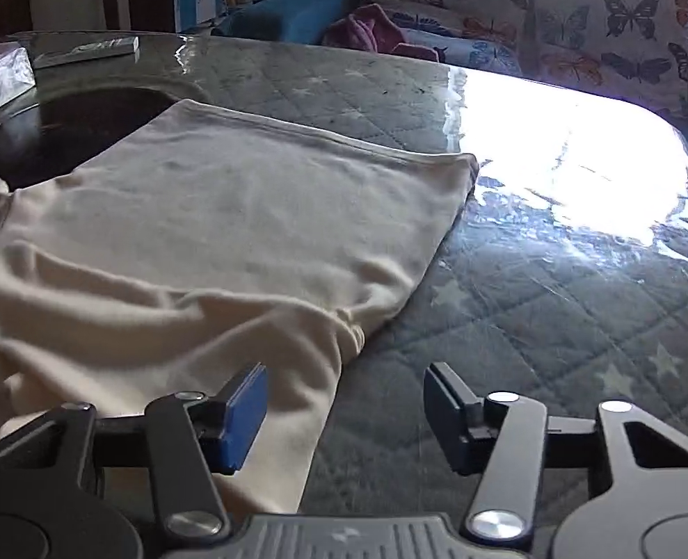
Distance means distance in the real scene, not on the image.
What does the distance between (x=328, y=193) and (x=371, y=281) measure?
93 mm

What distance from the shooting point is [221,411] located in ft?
0.33

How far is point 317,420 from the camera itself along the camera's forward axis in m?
0.20

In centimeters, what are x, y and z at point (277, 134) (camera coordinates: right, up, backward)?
(-5.5, 11.9, -41.0)

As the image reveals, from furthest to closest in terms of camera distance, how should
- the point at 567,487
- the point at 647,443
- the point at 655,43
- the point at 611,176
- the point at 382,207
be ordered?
the point at 655,43 > the point at 611,176 > the point at 382,207 > the point at 567,487 > the point at 647,443

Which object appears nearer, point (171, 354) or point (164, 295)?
point (171, 354)

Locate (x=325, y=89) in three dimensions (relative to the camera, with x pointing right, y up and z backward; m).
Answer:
(-0.020, 0.198, -0.513)

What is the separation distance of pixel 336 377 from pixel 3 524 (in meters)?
0.17

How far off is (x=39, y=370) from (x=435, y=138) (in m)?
0.36

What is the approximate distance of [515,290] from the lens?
0.921 feet

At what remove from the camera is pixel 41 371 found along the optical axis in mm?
196

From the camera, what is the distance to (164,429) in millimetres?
86

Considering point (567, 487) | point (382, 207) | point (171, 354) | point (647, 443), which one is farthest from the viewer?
point (382, 207)

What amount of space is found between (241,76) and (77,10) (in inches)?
97.20

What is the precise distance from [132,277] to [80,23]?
277.6cm

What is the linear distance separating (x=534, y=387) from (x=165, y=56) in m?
0.61

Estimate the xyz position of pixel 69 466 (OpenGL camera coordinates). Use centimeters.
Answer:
(-4.1, -2.9, -6.6)

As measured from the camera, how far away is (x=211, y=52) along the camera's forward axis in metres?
0.62

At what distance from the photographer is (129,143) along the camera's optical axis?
0.40 metres

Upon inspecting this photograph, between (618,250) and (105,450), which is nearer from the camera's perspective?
(105,450)

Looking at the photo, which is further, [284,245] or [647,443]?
[284,245]

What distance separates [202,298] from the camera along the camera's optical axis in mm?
240

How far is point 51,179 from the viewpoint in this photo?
13.26 inches
